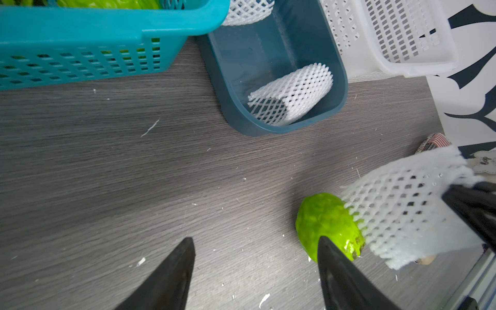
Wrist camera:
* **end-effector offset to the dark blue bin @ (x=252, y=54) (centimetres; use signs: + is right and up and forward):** (0, 9, 20)
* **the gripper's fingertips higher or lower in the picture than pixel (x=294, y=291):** higher
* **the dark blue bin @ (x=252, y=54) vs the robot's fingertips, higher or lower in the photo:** higher
